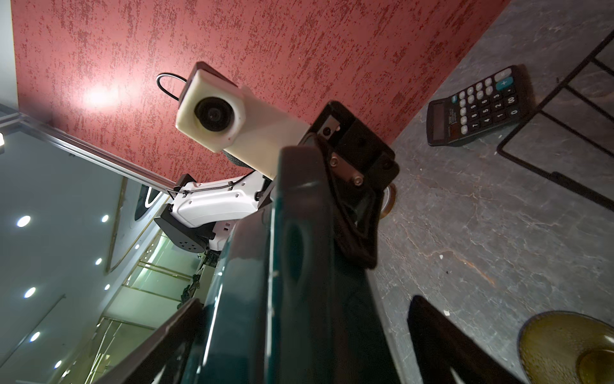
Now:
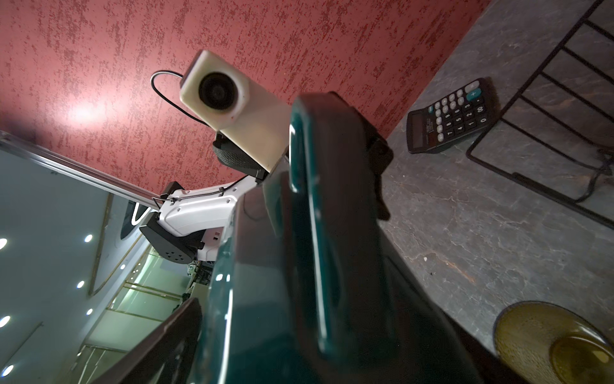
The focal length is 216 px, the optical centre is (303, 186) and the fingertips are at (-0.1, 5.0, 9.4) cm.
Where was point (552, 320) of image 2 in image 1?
[583, 331]
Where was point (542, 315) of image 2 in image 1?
[573, 325]
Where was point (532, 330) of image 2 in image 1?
[560, 340]
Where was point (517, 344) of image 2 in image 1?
[542, 354]
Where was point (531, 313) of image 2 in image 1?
[560, 323]
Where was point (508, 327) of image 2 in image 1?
[534, 336]
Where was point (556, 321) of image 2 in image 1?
[588, 332]
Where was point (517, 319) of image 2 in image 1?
[545, 328]
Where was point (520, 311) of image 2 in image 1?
[549, 321]
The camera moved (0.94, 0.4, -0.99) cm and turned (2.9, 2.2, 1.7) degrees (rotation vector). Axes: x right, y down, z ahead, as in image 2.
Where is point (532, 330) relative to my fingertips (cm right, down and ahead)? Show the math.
In image 1: (560, 340)
Lens distortion: small
Corrected for the turn = (560, 340) rotated by (-2.9, -2.2, -1.7) degrees = (554, 342)
Parallax in x = 554 − 532 = 22 px
Pixels from centre = 554 − 303 = 251 px
Depth = (focal length × move right − pixels from centre × move ahead) ÷ parallax = (216 × 0.94 − 251 × (-0.99)) ÷ 22 = (203.04 − (-248.49)) ÷ 22 = 451.53 ÷ 22 = 20.5 cm
Right of the camera ≈ 21.8 cm
Down from the camera ≈ 12.8 cm
From the fingertips = (right, down, depth) − fingertips = (21.8, 12.8, 20.5) − (-0.1, 5.0, 9.4) = (21.9, 7.8, 11.1) cm
Between the fingers? no
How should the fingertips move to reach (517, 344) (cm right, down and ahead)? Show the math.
In image 1: (542, 354)
Lens distortion: small
Corrected for the turn = (542, 354) rotated by (-2.9, -2.2, -1.7) degrees = (538, 357)
Parallax in x = 538 − 517 = 21 px
Pixels from centre = 538 − 303 = 235 px
Depth = (focal length × move right − pixels from centre × move ahead) ÷ parallax = (216 × 0.94 − 235 × (-0.99)) ÷ 21 = (203.04 − (-232.65)) ÷ 21 = 435.69 ÷ 21 = 20.7 cm
Right of the camera ≈ 20.6 cm
Down from the camera ≈ 14.2 cm
From the fingertips = (right, down, depth) − fingertips = (20.6, 14.2, 20.7) − (-0.1, 5.0, 9.4) = (20.7, 9.2, 11.3) cm
Between the fingers? no
